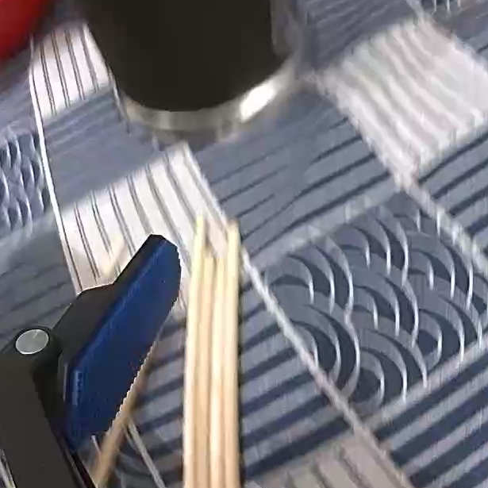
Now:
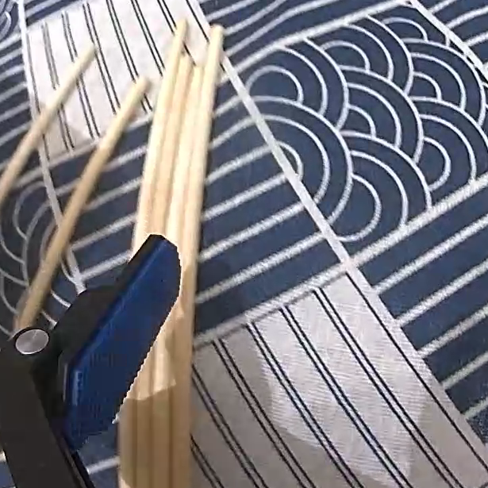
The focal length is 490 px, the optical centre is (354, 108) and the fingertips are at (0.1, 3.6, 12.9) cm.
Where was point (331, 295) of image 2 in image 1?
[350, 454]
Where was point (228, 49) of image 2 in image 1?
[245, 245]
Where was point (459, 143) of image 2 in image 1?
[449, 321]
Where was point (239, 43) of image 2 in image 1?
[254, 238]
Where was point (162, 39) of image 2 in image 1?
[186, 234]
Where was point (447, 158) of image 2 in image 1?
[439, 335]
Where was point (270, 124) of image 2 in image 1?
[287, 317]
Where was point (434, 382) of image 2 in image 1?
out of view
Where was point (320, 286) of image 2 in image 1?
[340, 447]
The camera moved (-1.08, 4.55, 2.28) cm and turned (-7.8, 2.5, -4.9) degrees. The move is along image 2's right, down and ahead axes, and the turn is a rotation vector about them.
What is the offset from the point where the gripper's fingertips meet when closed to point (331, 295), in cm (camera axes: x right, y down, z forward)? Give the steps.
Same point in image 1: (350, 454)
Lens distortion: too large to triangulate
Depth by eye ≈ 12.4 cm
Right of the camera ≈ -0.6 cm
Down from the camera ≈ 5.0 cm
Offset = (right, down, depth) − fingertips = (-0.6, 5.0, 12.4) − (0.1, 3.6, 12.9) = (-0.7, 1.4, -0.5) cm
If I closed now, would that point be between the fingertips? maybe
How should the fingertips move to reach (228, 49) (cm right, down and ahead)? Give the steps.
Same point in image 1: (245, 245)
Lens distortion: small
With the camera's turn undone = (245, 245) rotated by (7.8, -2.5, 4.9) degrees = (217, 166)
Shift in y = 166 − 49 = 117 px
Pixels from centre = 166 − 108 = 58 px
Depth = (focal length × move down − pixels from centre × move ahead) ÷ shift = (490 × 4.55 − 58 × 2.28) ÷ 117 = (2229.5 − 132.24) ÷ 117 = 2097.26 ÷ 117 = 17.9 cm
Right of the camera = (x − centre x) × depth ÷ focal length = (228 − 354) × 17.9 ÷ 490 = -4.6 cm
Down from the camera = (y − centre y) × depth ÷ focal length = (49 − 108) × 17.9 ÷ 490 = -2.2 cm
Offset = (right, down, depth) − fingertips = (-4.6, -2.2, 17.9) − (0.1, 3.6, 12.9) = (-4.7, -5.8, 5.0) cm
If I closed now, would that point be between the fingertips? no
